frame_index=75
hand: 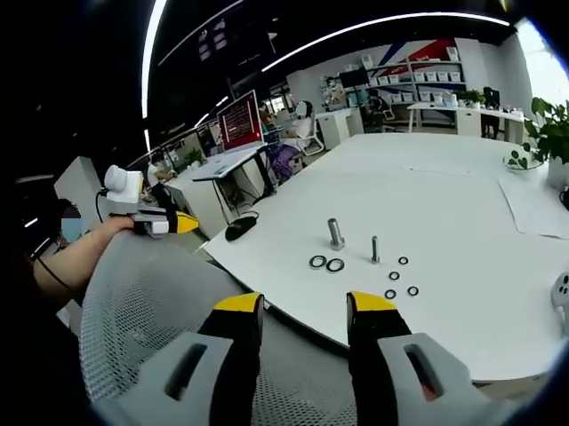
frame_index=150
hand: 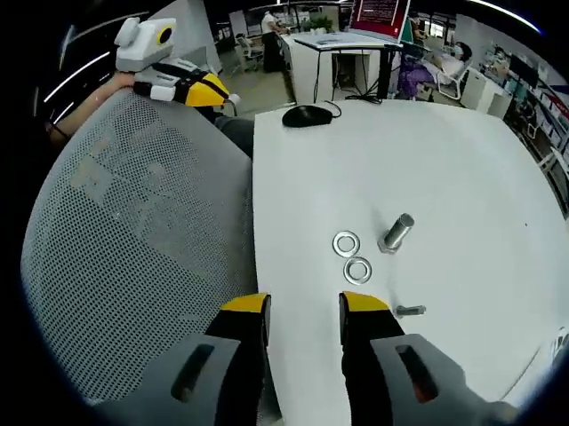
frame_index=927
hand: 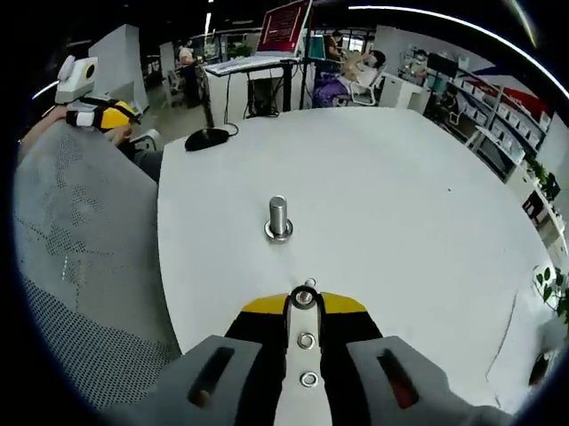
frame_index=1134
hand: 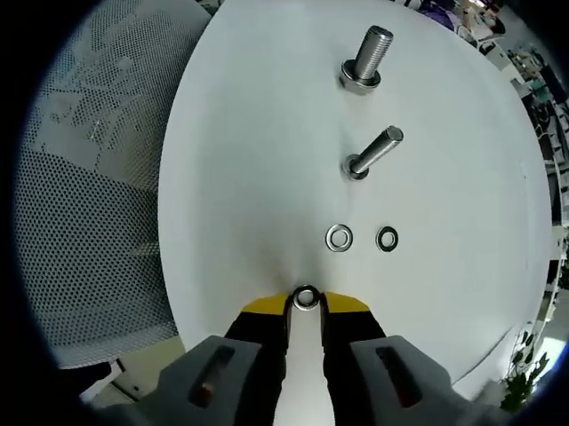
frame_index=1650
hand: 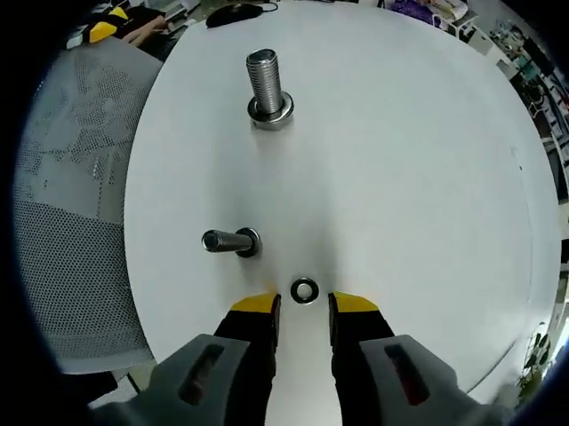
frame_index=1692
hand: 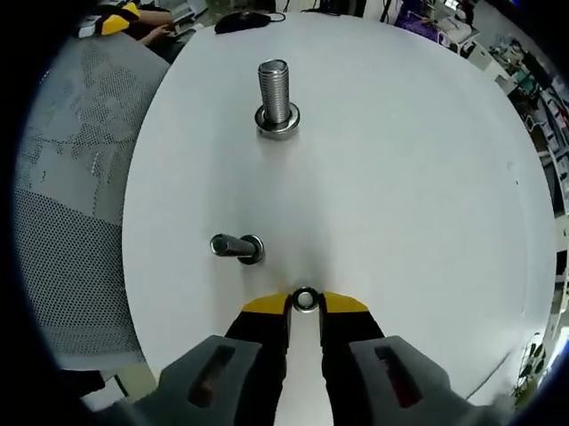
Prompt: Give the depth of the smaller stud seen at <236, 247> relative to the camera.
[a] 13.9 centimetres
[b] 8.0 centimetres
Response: b

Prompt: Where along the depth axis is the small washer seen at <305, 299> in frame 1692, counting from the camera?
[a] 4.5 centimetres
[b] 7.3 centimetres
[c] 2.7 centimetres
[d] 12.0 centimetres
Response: d

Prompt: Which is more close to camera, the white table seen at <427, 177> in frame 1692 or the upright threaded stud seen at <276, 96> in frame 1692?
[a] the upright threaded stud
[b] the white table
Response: a

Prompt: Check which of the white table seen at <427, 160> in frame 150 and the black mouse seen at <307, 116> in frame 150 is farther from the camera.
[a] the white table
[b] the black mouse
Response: b

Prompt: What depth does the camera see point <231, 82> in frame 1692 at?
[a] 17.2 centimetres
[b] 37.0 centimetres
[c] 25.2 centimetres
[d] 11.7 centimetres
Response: a

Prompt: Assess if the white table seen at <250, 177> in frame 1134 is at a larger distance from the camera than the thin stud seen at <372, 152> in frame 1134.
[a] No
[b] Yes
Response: b

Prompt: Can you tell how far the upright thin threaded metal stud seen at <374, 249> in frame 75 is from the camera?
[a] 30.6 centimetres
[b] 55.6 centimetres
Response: a

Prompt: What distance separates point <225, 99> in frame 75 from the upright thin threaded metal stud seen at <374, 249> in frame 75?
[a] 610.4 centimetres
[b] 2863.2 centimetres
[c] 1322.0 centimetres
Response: a

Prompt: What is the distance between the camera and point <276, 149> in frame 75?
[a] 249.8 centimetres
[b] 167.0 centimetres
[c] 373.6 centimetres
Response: a

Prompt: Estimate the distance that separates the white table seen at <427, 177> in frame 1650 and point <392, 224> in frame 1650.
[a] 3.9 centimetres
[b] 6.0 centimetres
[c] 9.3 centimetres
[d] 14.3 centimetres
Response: b

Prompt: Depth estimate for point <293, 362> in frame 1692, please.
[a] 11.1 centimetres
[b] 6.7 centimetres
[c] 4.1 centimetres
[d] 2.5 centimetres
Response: a

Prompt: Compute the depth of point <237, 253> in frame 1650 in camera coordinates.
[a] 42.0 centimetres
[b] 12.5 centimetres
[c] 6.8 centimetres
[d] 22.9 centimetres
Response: b

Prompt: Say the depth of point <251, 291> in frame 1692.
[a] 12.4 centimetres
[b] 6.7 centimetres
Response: a

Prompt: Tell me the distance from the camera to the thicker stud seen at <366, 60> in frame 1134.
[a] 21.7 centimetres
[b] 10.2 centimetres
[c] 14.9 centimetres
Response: b

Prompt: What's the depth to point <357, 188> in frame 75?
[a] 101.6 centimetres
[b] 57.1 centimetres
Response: b

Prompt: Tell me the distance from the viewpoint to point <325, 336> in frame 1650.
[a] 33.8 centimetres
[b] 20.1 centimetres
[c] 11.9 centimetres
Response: c

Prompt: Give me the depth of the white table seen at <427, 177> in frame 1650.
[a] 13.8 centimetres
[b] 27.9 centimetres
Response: a

